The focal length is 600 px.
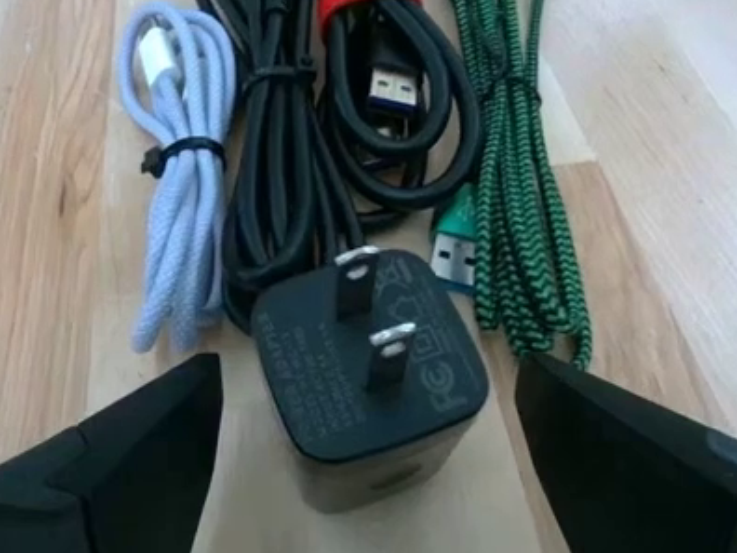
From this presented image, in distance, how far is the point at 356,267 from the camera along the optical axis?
9.3 centimetres

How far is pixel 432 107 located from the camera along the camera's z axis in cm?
16.1

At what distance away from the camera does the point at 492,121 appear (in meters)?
0.17

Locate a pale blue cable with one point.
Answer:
(174,177)

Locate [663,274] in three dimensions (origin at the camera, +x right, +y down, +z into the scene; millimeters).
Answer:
(73, 0, 156)

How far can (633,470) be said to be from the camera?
78 millimetres

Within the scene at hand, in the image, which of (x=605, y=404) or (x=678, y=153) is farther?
(x=678, y=153)

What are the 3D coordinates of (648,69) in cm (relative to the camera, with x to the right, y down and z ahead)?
(8.9, -6.6, 19.8)

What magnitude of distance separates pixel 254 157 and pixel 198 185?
15mm

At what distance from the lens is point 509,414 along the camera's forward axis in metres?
0.13

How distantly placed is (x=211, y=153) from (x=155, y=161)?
1.5 cm

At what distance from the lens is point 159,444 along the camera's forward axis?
7.3 cm

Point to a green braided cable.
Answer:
[512,177]

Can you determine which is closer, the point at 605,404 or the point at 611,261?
the point at 605,404

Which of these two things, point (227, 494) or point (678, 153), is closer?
point (227, 494)

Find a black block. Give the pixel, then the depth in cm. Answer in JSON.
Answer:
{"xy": [369, 382], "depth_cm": 9.2}

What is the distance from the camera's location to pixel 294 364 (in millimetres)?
96

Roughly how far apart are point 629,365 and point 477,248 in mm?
43

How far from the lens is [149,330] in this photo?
0.12 meters
